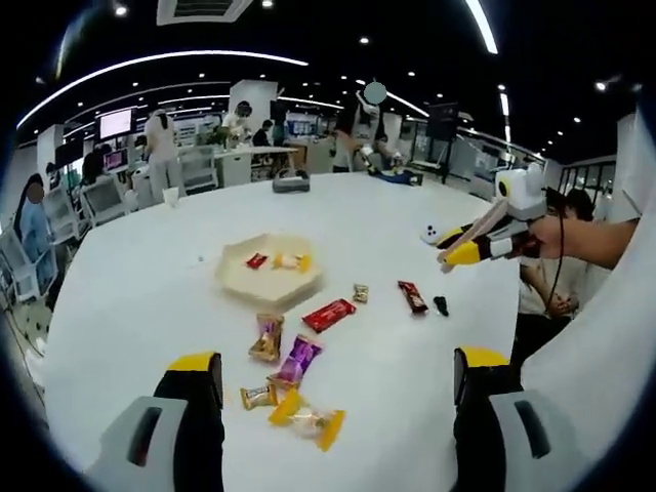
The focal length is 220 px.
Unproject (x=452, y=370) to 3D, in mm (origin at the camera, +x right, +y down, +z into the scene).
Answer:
(174, 174, 250)

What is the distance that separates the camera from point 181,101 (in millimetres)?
3785

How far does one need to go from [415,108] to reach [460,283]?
5967 millimetres

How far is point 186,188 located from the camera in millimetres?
1869

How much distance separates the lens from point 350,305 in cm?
34.9

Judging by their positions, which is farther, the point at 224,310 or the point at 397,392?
the point at 224,310

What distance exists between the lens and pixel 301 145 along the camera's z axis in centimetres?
445.6

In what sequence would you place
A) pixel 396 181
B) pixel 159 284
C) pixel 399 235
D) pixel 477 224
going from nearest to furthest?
pixel 477 224 < pixel 159 284 < pixel 399 235 < pixel 396 181

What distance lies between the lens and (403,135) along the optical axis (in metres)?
5.053

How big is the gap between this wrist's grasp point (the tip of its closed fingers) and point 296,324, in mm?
206

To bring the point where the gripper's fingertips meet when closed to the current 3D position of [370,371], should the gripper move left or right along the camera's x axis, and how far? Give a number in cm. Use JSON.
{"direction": "right", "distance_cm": 5.1}

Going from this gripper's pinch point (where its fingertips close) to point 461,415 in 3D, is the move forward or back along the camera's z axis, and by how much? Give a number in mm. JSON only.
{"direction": "back", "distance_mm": 66}

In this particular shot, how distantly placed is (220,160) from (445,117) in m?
2.540

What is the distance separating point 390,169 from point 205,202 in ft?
4.675

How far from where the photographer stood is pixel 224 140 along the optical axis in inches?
101.54

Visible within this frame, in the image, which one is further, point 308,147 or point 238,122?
point 308,147

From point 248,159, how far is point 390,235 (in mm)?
2500

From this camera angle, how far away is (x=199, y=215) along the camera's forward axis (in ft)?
2.073

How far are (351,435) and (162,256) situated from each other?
0.534 metres

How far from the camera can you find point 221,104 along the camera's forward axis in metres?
4.418

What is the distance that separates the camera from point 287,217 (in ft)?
2.176

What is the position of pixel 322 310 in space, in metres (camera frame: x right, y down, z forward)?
(-0.018, 0.090, 0.328)

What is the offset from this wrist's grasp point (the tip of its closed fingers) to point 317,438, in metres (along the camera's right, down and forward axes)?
(-0.015, 0.148, 0.044)

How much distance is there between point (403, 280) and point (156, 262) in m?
0.570

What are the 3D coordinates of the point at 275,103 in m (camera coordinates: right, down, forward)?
(-1.017, -2.584, 3.017)

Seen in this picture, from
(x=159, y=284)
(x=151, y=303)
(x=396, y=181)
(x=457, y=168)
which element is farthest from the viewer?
(x=457, y=168)

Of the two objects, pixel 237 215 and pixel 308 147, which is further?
pixel 308 147
